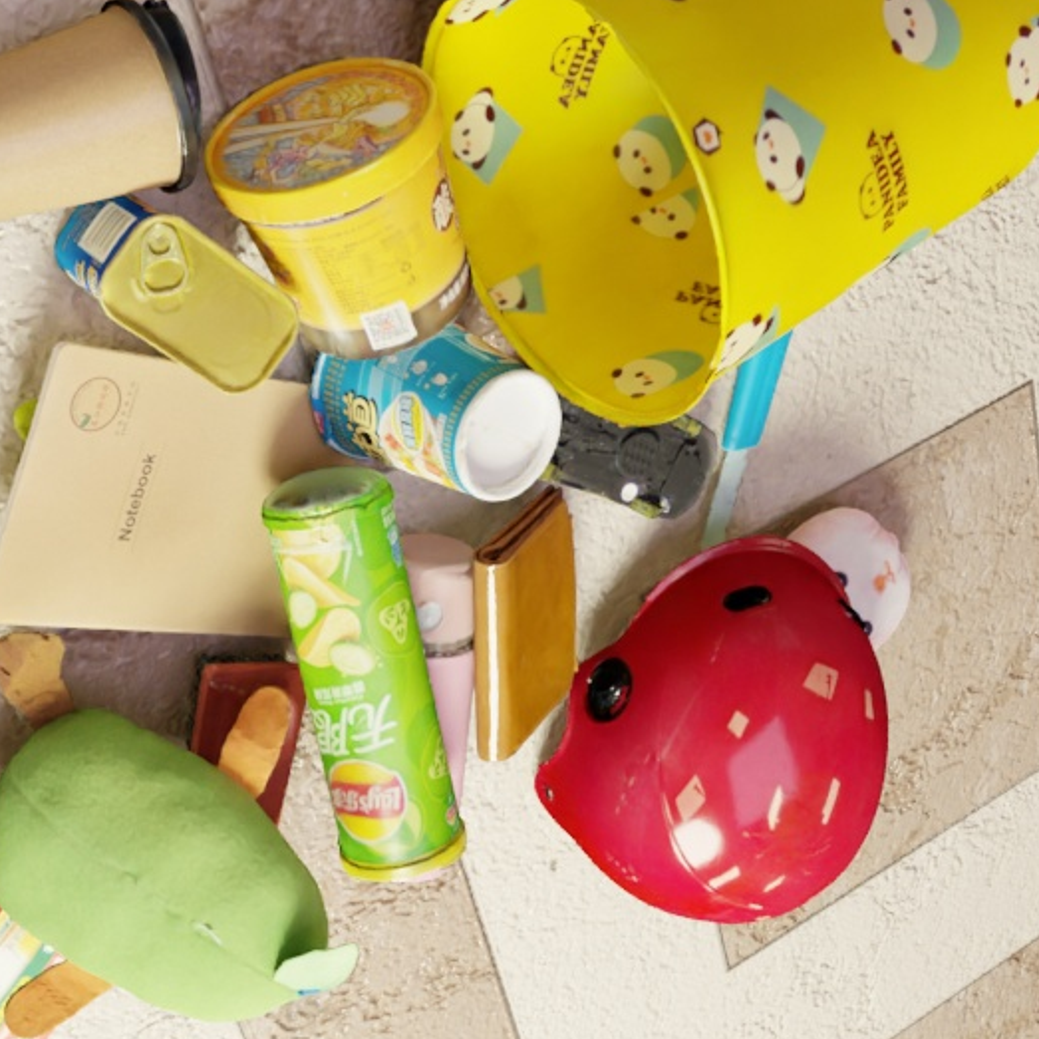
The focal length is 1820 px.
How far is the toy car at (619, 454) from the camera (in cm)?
107.6
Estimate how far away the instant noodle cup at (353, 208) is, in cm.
91.0
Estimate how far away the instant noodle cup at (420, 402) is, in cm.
96.2
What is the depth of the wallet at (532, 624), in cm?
105.7
